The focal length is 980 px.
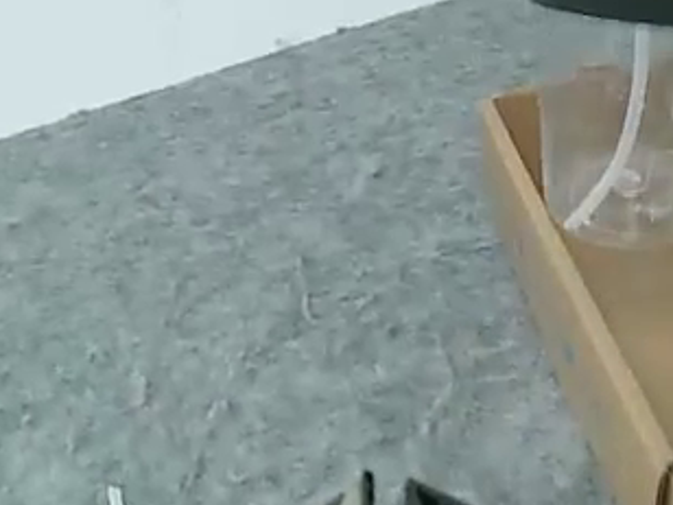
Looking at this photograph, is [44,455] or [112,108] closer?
[44,455]

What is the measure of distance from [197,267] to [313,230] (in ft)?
0.166

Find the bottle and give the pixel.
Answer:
(643, 138)

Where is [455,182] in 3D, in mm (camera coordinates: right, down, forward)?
(52, -31, 434)

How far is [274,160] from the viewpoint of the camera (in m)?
0.474

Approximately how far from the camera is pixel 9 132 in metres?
0.568

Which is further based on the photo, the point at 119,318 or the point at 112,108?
the point at 112,108

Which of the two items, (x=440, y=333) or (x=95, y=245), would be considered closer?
(x=440, y=333)

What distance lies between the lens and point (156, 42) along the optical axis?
0.566m

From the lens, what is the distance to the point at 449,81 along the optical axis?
496 mm

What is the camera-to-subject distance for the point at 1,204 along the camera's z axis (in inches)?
19.36

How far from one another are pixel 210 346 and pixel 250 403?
37 mm

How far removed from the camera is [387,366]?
1.172ft

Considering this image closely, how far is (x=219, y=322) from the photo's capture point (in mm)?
399

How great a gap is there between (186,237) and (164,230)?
1.3 centimetres

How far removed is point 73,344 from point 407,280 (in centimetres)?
13.5

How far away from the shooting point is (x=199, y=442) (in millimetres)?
353

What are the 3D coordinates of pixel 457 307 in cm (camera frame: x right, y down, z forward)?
(4.6, 2.1, 37.4)
